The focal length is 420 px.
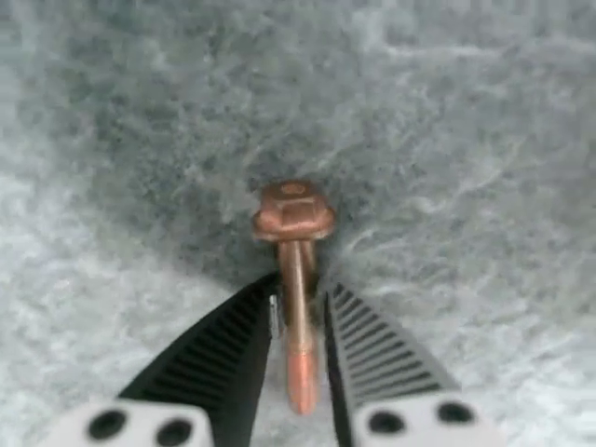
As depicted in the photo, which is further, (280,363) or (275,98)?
(280,363)

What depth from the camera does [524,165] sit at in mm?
96

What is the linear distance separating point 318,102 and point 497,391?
102mm

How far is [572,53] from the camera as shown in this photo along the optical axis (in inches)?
3.38

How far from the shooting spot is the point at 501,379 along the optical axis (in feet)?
0.413

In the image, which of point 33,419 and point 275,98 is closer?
point 275,98

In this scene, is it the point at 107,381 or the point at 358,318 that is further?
the point at 107,381

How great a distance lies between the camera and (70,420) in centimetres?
7.3

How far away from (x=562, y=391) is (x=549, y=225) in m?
0.059

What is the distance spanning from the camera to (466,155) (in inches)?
3.74

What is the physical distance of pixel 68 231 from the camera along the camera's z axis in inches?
4.26

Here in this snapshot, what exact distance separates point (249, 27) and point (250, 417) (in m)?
0.089

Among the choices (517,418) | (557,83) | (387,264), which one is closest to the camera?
(557,83)

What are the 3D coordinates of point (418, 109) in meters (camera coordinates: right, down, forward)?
(0.026, -0.025, 0.091)

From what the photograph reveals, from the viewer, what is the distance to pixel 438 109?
0.091 meters

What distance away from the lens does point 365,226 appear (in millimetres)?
105

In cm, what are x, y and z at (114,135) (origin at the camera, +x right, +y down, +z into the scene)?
(-4.3, -2.0, 9.8)

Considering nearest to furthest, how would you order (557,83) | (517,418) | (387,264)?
1. (557,83)
2. (387,264)
3. (517,418)

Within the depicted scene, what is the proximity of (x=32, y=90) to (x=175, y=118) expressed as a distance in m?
0.032

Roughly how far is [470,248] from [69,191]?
10.1cm

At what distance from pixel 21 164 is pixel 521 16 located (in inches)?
4.52

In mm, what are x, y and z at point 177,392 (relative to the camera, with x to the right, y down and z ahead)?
(-24, 34, 85)

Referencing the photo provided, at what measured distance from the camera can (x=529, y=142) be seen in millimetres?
93
